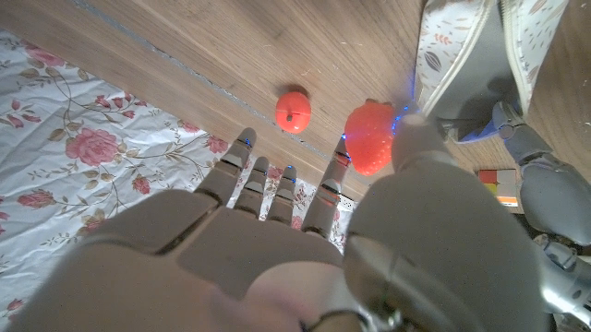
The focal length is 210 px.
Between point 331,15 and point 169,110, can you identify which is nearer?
point 331,15

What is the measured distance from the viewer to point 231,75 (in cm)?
33.1

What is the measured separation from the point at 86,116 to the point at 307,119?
20.02 inches

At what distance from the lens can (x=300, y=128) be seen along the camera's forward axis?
0.320 meters

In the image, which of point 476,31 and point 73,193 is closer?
point 476,31

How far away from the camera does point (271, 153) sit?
625 mm

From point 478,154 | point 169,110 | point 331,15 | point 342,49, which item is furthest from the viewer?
point 169,110

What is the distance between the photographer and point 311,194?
33.06 inches

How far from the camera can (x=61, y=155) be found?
0.435m

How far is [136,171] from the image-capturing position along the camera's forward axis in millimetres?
511

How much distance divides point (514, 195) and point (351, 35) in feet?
1.270

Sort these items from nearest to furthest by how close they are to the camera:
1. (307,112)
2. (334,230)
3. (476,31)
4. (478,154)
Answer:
(476,31) < (307,112) < (478,154) < (334,230)

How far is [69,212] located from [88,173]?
81 mm

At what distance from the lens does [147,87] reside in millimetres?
449

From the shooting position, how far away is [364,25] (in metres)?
0.204

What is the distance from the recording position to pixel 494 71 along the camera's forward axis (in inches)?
8.00

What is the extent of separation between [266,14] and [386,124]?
183 mm

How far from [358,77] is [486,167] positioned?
1.004 feet

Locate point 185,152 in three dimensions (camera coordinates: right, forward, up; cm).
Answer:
(-31.7, 57.5, 5.3)

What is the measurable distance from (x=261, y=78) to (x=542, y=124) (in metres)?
0.374

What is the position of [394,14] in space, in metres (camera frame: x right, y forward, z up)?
(0.087, 0.187, 0.133)

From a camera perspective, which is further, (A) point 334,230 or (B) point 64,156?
(A) point 334,230

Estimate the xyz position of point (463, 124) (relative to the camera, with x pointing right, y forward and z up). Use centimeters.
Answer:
(21.5, 27.1, 6.0)
